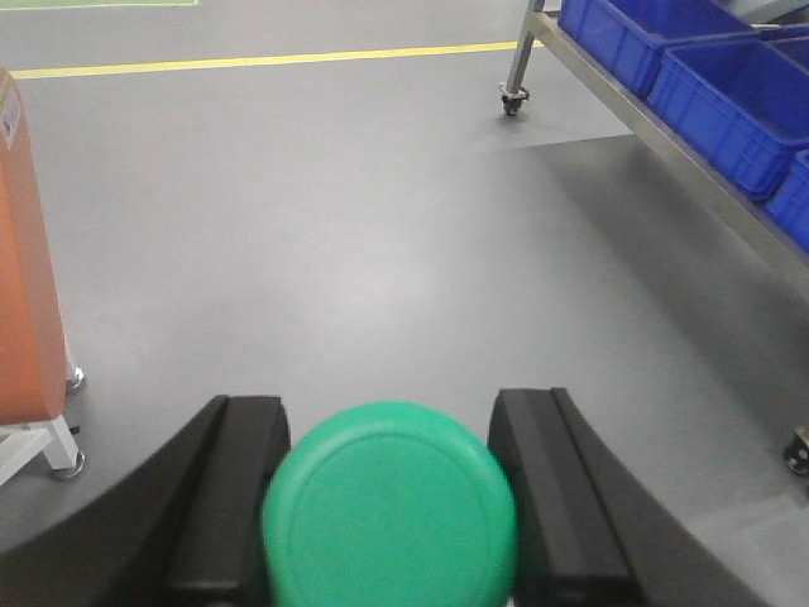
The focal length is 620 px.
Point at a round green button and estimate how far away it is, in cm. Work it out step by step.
Location: (388, 512)
Endpoints: (264, 504), (512, 504)
Apparent size = 512 − 264 = 248 px
Physical size ≈ 3.7 cm
Depth = focal length × physical size ÷ apparent size = 620 × 3.7 ÷ 248 = 9.2 cm
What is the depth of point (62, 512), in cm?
114.4
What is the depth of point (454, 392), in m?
1.420
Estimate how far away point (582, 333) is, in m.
1.585
